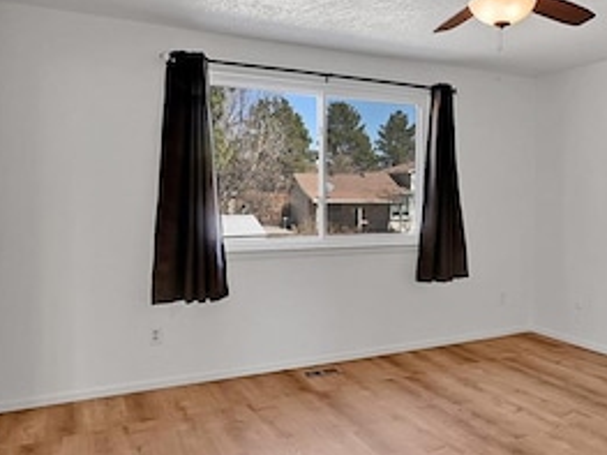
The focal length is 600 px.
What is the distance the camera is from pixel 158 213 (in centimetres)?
396

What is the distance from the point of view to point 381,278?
461cm

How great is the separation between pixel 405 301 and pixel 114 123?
2.40 metres

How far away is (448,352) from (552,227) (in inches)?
55.7

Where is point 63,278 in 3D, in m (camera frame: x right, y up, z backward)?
(-1.33, -0.29, -3.88)

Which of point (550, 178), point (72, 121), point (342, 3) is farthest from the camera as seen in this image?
point (550, 178)

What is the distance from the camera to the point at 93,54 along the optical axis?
3.87m

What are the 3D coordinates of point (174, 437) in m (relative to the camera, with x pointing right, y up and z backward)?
(-0.60, -1.06, -3.28)

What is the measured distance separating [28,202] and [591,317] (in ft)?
13.0

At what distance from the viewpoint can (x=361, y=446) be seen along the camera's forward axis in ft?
9.82

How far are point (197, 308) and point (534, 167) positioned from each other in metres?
3.04

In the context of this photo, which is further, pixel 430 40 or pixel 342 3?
pixel 430 40

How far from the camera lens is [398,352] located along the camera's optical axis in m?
4.64

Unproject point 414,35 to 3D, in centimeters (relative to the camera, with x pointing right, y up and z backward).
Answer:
(75, 125, -379)

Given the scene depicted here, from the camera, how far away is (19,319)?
381 centimetres

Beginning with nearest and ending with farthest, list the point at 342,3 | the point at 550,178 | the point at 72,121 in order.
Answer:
the point at 342,3 → the point at 72,121 → the point at 550,178

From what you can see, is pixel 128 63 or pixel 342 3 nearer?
pixel 342 3

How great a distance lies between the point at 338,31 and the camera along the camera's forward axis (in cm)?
378

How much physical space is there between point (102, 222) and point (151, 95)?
2.73 feet

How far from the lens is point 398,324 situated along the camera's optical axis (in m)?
4.66

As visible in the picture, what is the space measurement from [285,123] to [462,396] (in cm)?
223

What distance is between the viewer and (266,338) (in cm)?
429

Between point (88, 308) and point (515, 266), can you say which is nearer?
point (88, 308)
